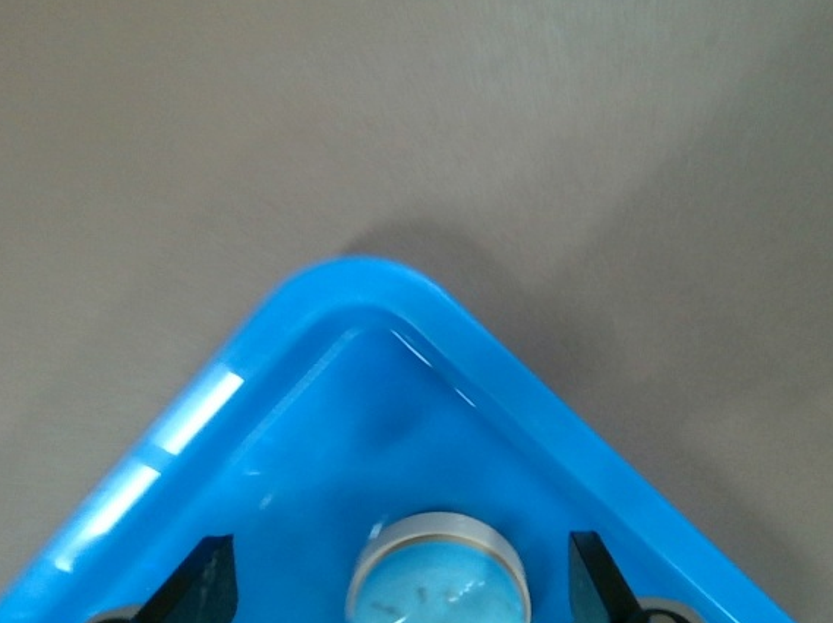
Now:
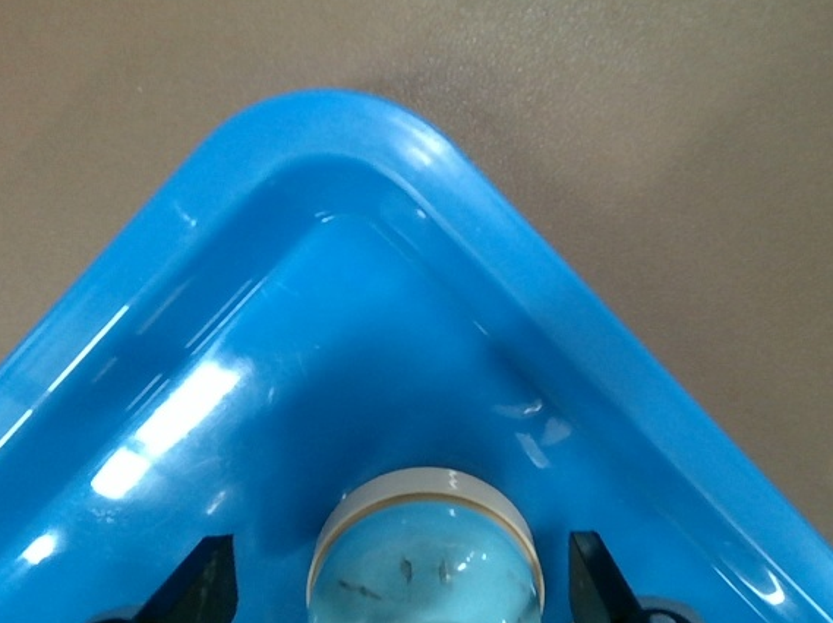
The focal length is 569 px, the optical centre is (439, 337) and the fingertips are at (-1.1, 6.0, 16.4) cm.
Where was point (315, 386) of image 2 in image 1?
[349, 451]
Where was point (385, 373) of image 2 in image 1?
[402, 441]
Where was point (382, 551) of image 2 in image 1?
[403, 579]
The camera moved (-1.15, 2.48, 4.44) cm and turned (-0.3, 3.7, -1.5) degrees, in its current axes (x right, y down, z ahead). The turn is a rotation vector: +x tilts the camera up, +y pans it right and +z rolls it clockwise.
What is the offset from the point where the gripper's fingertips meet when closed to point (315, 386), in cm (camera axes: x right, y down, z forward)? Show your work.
In image 1: (349, 451)
Lens distortion: small
Without the rotation = (349, 451) rotated by (0.3, -3.7, 1.5) degrees = (308, 446)
Parallax in y = 446 - 386 = 60 px
Pixels from centre = 446 - 337 = 109 px
Depth = (focal length * move down - pixels from centre * move ahead) / parallax = (569 * 2.48 - 109 * 4.44) / 60 = (1411.12 - 483.96) / 60 = 927.16 / 60 = 15.5 cm
Right of the camera = (x - centre x) * depth / focal length = (315 - 439) * 15.5 / 569 = -3.4 cm
Down from the camera = (y - centre y) * depth / focal length = (386 - 337) * 15.5 / 569 = 1.3 cm
From the fingertips = (right, down, depth) - fingertips = (-3.4, 1.3, 15.5) - (-1.1, 6.0, 16.4) = (-2.3, -4.7, -0.9) cm
Is that point where the fingertips would close? no
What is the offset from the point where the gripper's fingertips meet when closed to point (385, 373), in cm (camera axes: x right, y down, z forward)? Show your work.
In image 1: (402, 441)
Lens distortion: small
Without the rotation = (402, 441) rotated by (0.3, -3.7, 1.5) degrees = (362, 437)
Parallax in y = 437 - 373 = 64 px
Pixels from centre = 437 - 337 = 100 px
Depth = (focal length * move down - pixels from centre * move ahead) / parallax = (569 * 2.48 - 100 * 4.44) / 64 = (1411.12 - 444) / 64 = 967.12 / 64 = 15.1 cm
Right of the camera = (x - centre x) * depth / focal length = (385 - 439) * 15.1 / 569 = -1.4 cm
Down from the camera = (y - centre y) * depth / focal length = (373 - 337) * 15.1 / 569 = 1.0 cm
From the fingertips = (right, down, depth) - fingertips = (-1.4, 1.0, 15.1) - (-1.1, 6.0, 16.4) = (-0.3, -5.0, -1.3) cm
Is that point where the fingertips would close? no
